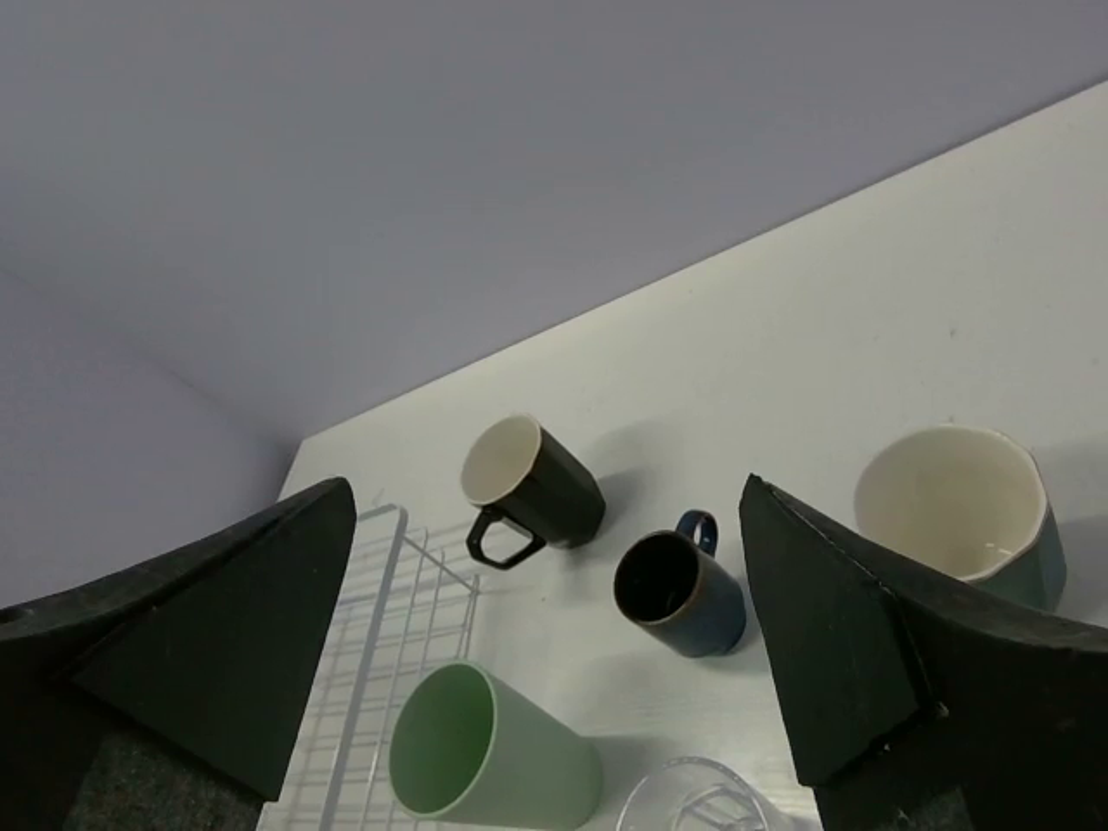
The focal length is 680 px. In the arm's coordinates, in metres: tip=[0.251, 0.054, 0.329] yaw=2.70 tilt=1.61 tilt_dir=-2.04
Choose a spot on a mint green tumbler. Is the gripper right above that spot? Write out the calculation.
Mint green tumbler: pixel (516, 757)
Spot straight below the gripper: (941, 801)
Error right in the picture ≈ -0.191 m
Error up in the picture ≈ 0.027 m
Picture right, in the arm's axes = (cos(yaw), sin(yaw)) = (cos(2.70), sin(2.70)) = (-0.904, 0.427)
Picture up, in the arm's axes = (-sin(yaw), cos(yaw)) = (-0.427, -0.904)
Move = error right × picture right + error up × picture up = -0.191 × (-0.904, 0.427) + 0.027 × (-0.427, -0.904) = (0.161, -0.106) m
Target = tip + move = (0.251, 0.054) + (0.161, -0.106) = (0.412, -0.052) m
Length of the move = √(0.161² + (-0.106)²) = 0.193 m
Lined up (within 0.02 m)? 0.193 ≥ 0.02, so no
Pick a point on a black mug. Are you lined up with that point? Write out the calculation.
Black mug: pixel (528, 485)
Spot straight below the gripper: (941, 801)
Error right in the picture ≈ -0.195 m
Error up in the picture ≈ 0.218 m
Picture right, in the arm's axes = (cos(yaw), sin(yaw)) = (cos(2.70), sin(2.70)) = (-0.904, 0.427)
Picture up, in the arm's axes = (-sin(yaw), cos(yaw)) = (-0.427, -0.904)
Move = error right × picture right + error up × picture up = -0.195 × (-0.904, 0.427) + 0.218 × (-0.427, -0.904) = (0.083, -0.280) m
Target = tip + move = (0.251, 0.054) + (0.083, -0.280) = (0.334, -0.226) m
Length of the move = √(0.083² + (-0.280)²) = 0.292 m
Lined up (within 0.02 m)? 0.292 ≥ 0.02, so no
